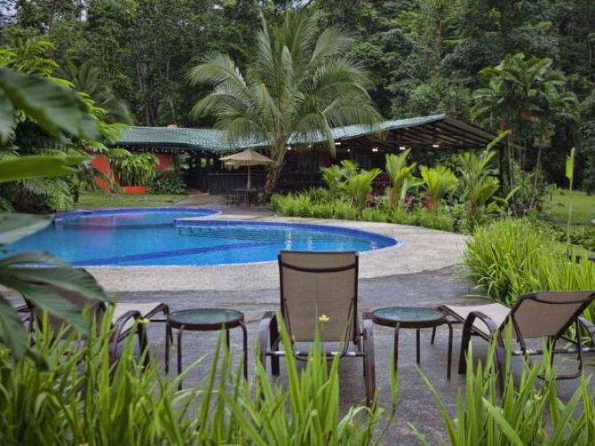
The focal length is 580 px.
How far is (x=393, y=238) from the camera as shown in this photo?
11.5 metres

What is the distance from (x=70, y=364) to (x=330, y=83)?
16.7 metres

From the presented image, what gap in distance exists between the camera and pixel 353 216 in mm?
15586

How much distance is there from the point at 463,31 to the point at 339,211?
14663 millimetres

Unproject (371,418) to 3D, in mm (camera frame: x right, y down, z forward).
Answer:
(236, 624, 1863)

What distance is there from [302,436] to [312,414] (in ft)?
0.59

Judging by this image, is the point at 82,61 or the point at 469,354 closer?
the point at 469,354

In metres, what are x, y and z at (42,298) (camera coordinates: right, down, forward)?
(-0.44, 0.13, 1.02)

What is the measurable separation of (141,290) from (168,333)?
303 cm

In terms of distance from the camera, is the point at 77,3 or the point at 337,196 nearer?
the point at 337,196

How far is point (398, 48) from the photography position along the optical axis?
103ft

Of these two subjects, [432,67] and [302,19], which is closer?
[302,19]

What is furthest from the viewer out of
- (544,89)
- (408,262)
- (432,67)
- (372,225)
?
(432,67)

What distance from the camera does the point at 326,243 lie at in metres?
13.2

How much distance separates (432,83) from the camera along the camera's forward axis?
25.9 m

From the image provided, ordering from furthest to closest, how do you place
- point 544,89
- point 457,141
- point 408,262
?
point 457,141 → point 544,89 → point 408,262

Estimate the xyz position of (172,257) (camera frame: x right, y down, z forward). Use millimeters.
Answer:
(-2349, 644, 11000)

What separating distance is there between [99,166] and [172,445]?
2502cm

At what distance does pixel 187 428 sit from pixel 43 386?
50 centimetres

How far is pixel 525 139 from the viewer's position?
779 inches

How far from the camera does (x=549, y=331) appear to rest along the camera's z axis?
3.39 meters

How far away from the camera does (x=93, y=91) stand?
24.9m

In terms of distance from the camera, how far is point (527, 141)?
25906mm
